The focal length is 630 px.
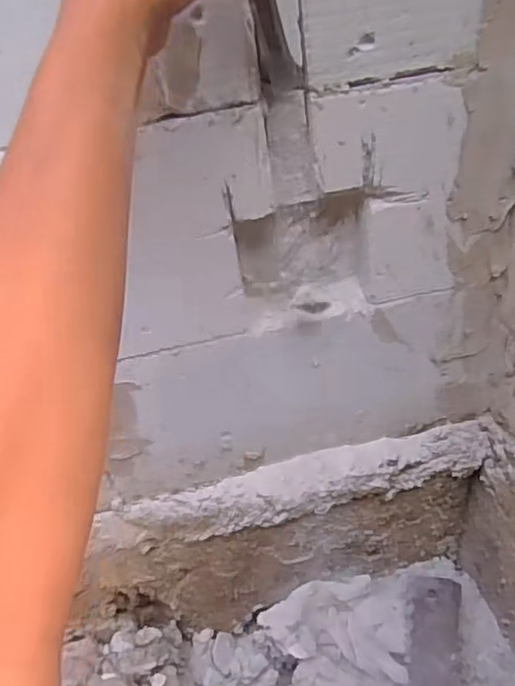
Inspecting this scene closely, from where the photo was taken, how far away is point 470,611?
2.541 ft

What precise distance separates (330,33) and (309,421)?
1.232ft

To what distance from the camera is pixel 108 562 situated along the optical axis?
69.9cm

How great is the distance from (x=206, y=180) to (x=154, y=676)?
0.570 meters

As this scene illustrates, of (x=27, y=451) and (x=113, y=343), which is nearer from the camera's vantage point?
(x=27, y=451)

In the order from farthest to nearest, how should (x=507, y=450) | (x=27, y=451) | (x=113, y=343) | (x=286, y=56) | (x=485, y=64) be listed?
(x=507, y=450), (x=485, y=64), (x=286, y=56), (x=113, y=343), (x=27, y=451)

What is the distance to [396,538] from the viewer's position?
79.1cm

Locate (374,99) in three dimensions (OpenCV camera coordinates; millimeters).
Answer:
(92, -187, 499)

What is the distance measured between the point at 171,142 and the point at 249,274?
157 millimetres

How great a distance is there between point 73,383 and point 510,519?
594mm

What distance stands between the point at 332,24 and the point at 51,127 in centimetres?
28.6

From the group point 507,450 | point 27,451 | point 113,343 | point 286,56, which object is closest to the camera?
point 27,451

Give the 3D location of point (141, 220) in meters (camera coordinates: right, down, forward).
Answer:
(-0.091, -0.096, 0.509)

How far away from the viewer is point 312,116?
502 mm

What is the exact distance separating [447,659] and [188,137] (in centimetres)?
62.7

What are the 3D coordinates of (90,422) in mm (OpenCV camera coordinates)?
(-66, 32, 250)

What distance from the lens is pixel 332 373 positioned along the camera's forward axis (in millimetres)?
644

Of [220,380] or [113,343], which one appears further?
[220,380]

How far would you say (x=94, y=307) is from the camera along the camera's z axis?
10.12 inches

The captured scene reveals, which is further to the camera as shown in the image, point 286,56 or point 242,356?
point 242,356

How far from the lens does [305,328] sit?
0.593m

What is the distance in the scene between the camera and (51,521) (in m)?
0.222

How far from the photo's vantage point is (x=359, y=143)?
0.515 metres
